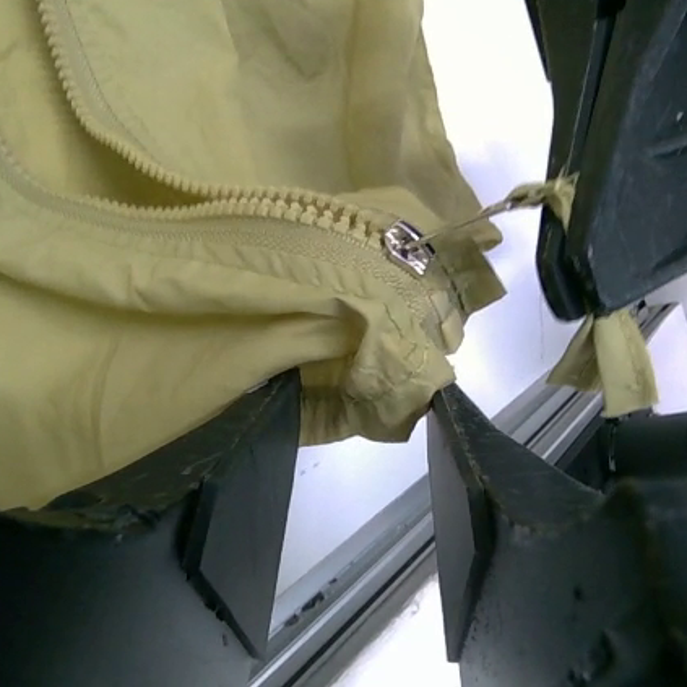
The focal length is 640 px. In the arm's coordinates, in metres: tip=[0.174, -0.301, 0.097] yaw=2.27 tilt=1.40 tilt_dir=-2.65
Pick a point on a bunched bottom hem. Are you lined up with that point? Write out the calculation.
Bunched bottom hem: pixel (385, 353)
Going straight down, the gripper lands at: (359, 390)
Offset right in the picture ~ -0.014 m, ignoring height (the point only appears right of the landing spot because of the viewpoint)
Offset up in the picture ~ 0.001 m
Picture right, in the arm's axes = (cos(yaw), sin(yaw)) = (cos(2.27), sin(2.27)) = (-0.644, 0.765)
Picture up, in the arm's axes = (-sin(yaw), cos(yaw)) = (-0.765, -0.644)
Move = offset right * picture right + offset up * picture up = -0.014 * (-0.644, 0.765) + 0.001 * (-0.765, -0.644) = (0.008, -0.011) m
Target = tip + move = (0.174, -0.301) + (0.008, -0.011) = (0.182, -0.312) m
Distance to move = sqrt(0.008**2 + (-0.011)**2) = 0.014 m
Lined up (within 0.02 m)? 0.014 < 0.02, so yes
